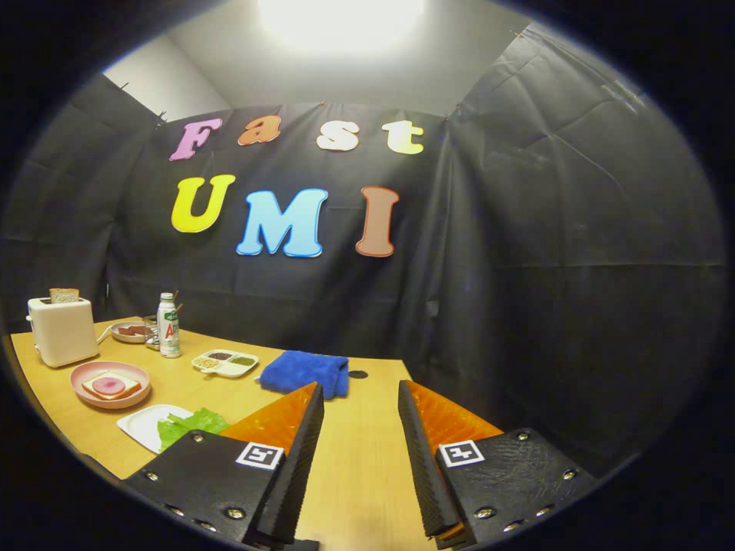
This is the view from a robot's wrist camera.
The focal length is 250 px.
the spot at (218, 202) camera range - 79.7 cm
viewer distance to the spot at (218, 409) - 25.9 cm
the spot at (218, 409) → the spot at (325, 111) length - 102.3 cm
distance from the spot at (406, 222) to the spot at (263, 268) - 48.8 cm
